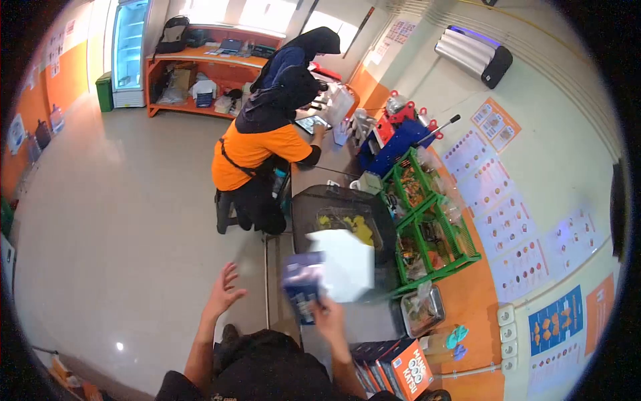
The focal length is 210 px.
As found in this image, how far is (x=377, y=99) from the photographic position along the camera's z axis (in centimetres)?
154.2

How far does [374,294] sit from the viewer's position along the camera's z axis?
840mm

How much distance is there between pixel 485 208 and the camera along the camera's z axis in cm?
71.5

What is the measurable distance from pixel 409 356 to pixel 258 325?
3.458 feet

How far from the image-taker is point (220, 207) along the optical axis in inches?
52.48

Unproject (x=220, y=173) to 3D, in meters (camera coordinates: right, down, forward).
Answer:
(-0.524, -0.205, 1.061)

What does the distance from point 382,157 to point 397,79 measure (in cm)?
94.5

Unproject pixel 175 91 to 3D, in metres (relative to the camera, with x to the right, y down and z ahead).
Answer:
(-1.673, -1.434, 1.761)

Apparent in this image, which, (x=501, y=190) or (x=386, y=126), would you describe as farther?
(x=386, y=126)

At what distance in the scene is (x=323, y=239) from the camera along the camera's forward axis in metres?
0.515

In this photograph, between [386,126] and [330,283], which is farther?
[386,126]

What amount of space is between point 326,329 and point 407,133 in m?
0.989

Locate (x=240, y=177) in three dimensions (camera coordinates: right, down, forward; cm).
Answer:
(-39.8, -17.3, 106.0)

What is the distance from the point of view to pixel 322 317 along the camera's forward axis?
0.416m

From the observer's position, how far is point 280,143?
36.03 inches

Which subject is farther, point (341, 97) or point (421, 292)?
point (341, 97)

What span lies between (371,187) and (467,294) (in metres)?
0.817

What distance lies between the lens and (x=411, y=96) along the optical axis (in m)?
1.238

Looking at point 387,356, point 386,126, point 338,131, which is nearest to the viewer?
point 387,356

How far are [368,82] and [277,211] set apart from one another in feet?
4.862

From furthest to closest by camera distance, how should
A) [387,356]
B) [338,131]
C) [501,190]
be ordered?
[338,131]
[501,190]
[387,356]

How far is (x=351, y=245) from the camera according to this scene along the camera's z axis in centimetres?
51.5

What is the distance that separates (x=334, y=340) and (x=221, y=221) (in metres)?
1.269
